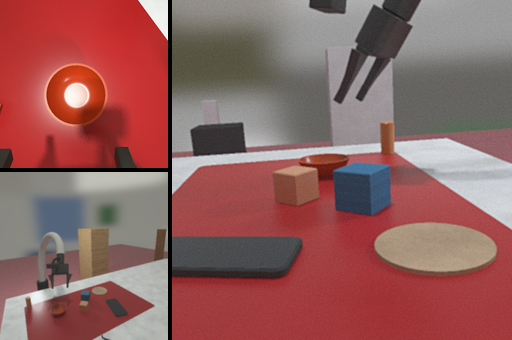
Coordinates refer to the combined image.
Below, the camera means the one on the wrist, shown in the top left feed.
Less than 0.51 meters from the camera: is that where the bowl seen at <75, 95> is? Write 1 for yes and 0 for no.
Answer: 1
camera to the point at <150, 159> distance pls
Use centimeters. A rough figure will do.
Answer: 23 centimeters
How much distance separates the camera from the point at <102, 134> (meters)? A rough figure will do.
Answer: 0.24 meters
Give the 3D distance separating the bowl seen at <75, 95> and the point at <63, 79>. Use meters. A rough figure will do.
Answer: 0.03 meters
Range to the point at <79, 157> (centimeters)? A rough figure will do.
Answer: 23 centimeters
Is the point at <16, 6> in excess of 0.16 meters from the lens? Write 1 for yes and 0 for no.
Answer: 1
